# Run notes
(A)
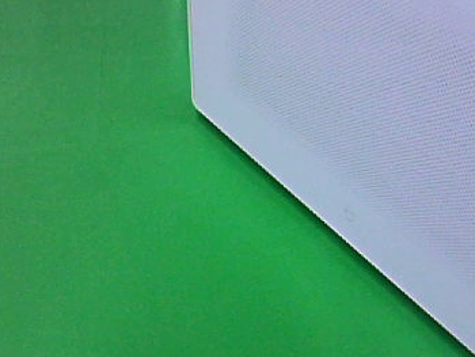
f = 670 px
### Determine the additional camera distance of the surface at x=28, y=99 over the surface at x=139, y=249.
~3.8 inches

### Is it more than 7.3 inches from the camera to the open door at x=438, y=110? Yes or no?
yes

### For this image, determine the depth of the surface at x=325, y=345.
~15.6 inches

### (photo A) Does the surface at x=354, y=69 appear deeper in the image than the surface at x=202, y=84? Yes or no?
no

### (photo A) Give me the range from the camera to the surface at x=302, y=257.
~17.2 inches

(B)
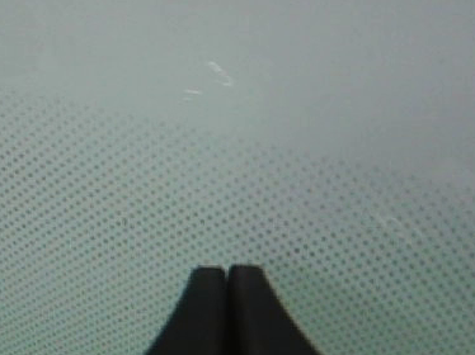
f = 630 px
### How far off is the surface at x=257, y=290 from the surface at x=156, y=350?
~0.9 inches

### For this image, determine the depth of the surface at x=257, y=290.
~4.2 inches

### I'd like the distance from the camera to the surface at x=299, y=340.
~3.6 inches

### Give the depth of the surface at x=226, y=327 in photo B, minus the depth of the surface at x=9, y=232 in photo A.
-14.0 inches

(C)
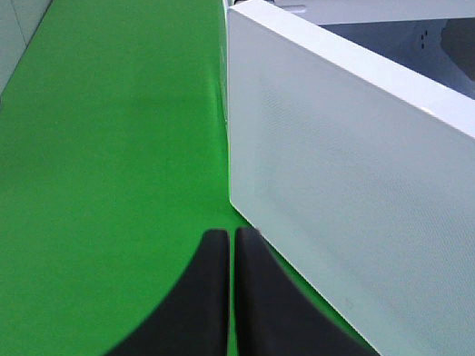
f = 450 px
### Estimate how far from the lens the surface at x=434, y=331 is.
~13.4 inches

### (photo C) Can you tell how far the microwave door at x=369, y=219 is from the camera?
~13.4 inches

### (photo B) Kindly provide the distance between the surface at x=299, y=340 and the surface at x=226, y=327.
~0.5 inches

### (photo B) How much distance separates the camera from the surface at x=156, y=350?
~3.4 inches

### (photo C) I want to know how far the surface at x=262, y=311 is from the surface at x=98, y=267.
~17.6 inches

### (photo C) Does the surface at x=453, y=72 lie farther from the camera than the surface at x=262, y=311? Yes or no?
yes

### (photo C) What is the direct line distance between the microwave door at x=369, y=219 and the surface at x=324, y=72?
~4.6 inches

